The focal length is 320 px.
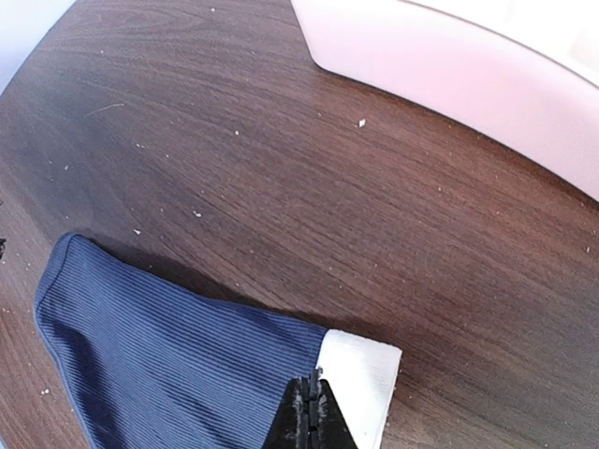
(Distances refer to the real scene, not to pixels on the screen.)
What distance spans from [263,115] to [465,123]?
0.126 m

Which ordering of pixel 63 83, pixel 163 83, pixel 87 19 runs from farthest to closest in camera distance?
pixel 87 19, pixel 63 83, pixel 163 83

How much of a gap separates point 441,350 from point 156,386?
5.98 inches

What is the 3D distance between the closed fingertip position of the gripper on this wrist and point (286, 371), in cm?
4.6

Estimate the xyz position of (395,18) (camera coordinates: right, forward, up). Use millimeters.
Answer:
(41, 119, 92)

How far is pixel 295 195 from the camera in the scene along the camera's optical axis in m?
0.177

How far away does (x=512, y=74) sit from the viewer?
0.352 feet

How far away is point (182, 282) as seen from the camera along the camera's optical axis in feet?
0.572

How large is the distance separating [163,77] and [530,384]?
1.099 ft

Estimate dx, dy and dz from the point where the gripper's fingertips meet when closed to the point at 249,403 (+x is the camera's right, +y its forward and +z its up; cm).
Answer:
(-2.8, 4.2, -3.2)

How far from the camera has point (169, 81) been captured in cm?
22.7

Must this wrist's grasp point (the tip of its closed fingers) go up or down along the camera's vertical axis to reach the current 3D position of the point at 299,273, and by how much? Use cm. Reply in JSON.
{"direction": "up", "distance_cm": 2.8}

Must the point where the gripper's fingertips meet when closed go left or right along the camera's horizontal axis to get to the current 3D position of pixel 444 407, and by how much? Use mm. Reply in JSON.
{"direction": "right", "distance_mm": 68}

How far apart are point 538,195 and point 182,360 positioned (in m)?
0.218

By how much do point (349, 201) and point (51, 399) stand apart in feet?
0.883

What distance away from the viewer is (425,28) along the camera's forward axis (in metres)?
0.115

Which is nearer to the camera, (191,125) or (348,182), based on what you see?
(348,182)

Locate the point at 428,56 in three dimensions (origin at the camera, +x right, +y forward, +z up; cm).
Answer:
(6.0, 13.1, 8.0)

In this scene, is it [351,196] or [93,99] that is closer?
[351,196]

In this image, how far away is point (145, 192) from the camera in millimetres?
198

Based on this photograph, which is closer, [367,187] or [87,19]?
[367,187]

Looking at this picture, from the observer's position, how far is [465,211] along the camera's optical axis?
0.514ft

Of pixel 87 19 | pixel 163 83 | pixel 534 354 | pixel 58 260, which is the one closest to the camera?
pixel 534 354

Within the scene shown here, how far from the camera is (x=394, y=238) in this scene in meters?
0.160

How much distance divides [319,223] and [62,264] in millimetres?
182

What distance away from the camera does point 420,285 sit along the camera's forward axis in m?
0.151

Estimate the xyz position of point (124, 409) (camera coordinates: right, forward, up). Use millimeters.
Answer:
(-110, 149, -114)
